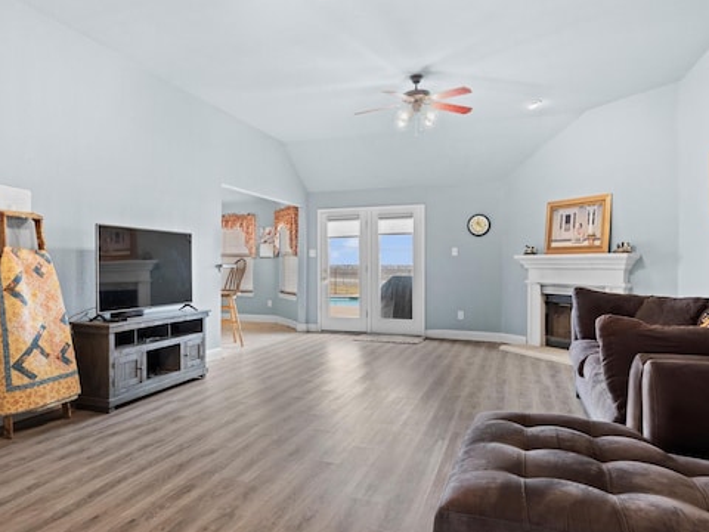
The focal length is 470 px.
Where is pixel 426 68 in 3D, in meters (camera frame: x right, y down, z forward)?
(0.62, -1.74, 4.21)

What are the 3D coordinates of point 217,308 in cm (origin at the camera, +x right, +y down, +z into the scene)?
(-155, 48, 519)

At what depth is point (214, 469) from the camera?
238 centimetres

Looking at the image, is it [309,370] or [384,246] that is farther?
[384,246]

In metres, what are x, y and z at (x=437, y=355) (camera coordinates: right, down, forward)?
(0.99, 1.08, 5.75)

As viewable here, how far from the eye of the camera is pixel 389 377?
453 centimetres

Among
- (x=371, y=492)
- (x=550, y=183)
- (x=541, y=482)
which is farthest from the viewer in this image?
(x=550, y=183)

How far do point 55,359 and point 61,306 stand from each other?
37 centimetres

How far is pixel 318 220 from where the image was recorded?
7.68 metres

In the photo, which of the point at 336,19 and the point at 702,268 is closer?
the point at 336,19

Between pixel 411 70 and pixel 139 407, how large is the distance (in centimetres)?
361

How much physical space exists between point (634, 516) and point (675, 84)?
16.4 ft

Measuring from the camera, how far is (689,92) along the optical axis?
14.9 ft

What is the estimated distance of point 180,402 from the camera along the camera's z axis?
11.6 feet

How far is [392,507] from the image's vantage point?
2062 mm

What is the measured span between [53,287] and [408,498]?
8.62ft

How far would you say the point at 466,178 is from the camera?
6.91 meters

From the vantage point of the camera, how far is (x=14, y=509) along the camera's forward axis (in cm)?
192

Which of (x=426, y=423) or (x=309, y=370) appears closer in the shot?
(x=426, y=423)

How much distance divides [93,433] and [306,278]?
16.4 ft

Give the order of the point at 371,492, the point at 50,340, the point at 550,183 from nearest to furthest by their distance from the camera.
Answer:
the point at 371,492, the point at 50,340, the point at 550,183

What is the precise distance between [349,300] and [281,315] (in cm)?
161

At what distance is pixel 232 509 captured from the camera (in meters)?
1.99
